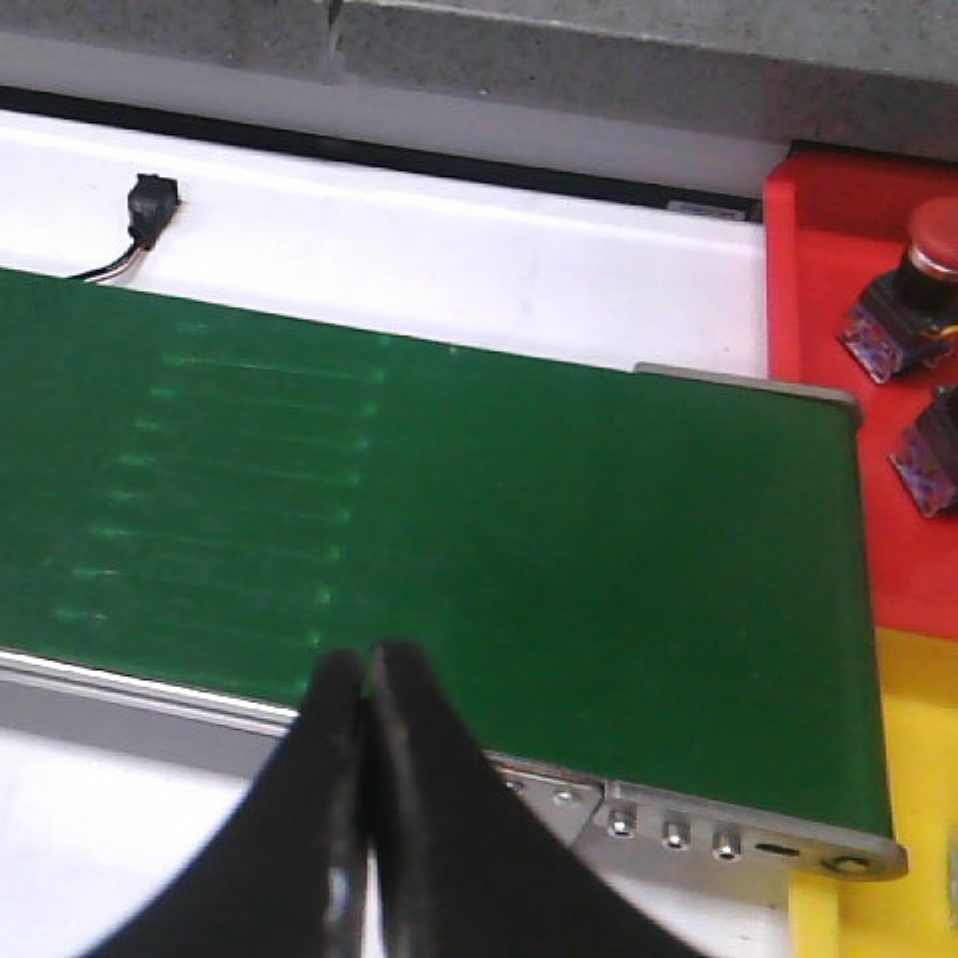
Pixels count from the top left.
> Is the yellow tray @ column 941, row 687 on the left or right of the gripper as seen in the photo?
right
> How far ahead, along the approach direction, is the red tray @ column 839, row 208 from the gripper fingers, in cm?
38.6 cm
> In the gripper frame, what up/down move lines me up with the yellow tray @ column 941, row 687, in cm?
12.6 cm down
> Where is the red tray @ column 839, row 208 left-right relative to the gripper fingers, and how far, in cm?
23.0 cm right
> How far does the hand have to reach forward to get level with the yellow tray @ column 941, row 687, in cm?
19.3 cm
